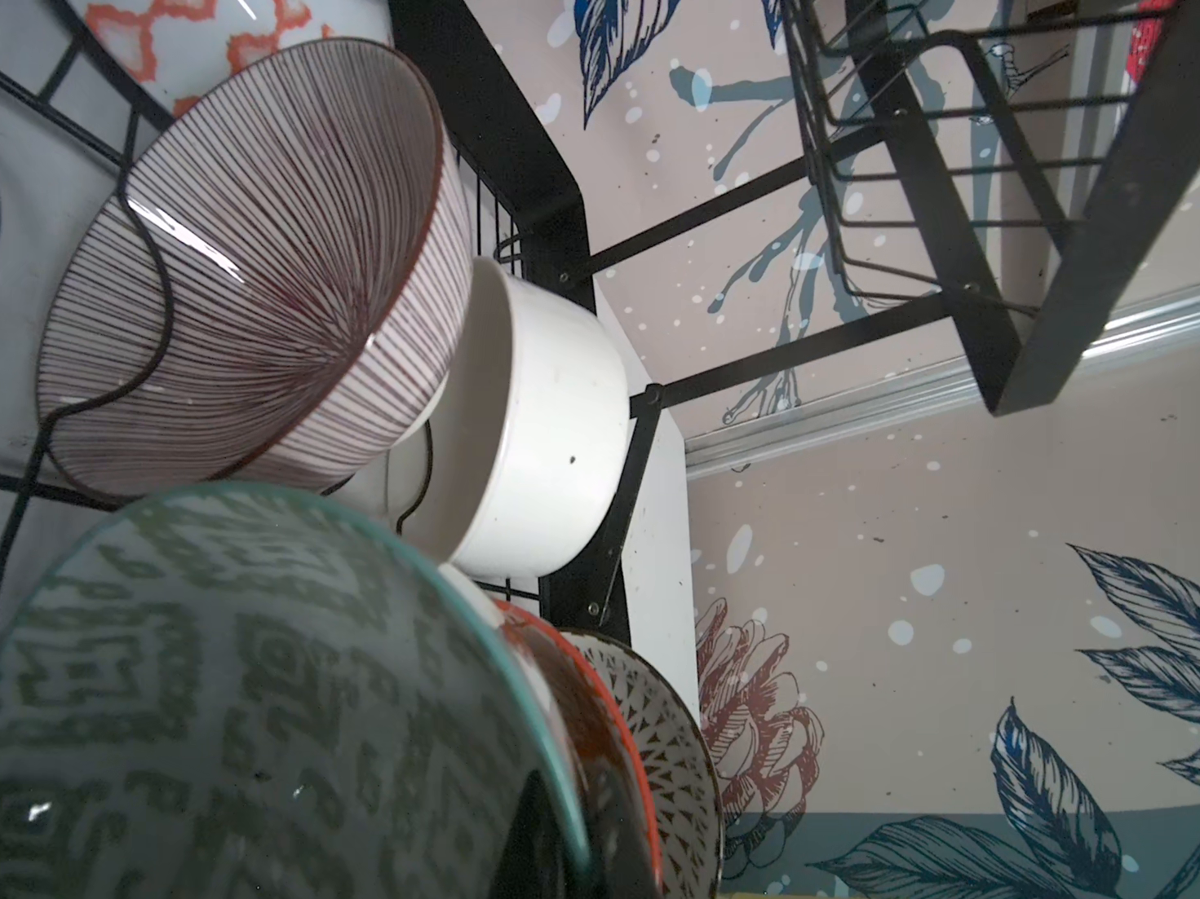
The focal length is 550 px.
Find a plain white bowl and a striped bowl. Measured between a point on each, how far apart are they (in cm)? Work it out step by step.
Plain white bowl: at (530, 419), depth ≈ 15.4 cm
Striped bowl: at (296, 191), depth ≈ 15.2 cm
Difference in the image plane ≈ 8.7 cm
Depth difference = 15.4 − 15.2 = 0.2 cm
Straight-line distance = √(difference in the image plane² + depth difference²) = √(8.7² + 0.2²) = 8.7 cm
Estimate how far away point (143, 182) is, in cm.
14.3
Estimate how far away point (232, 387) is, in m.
0.15
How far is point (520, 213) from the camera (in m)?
0.36
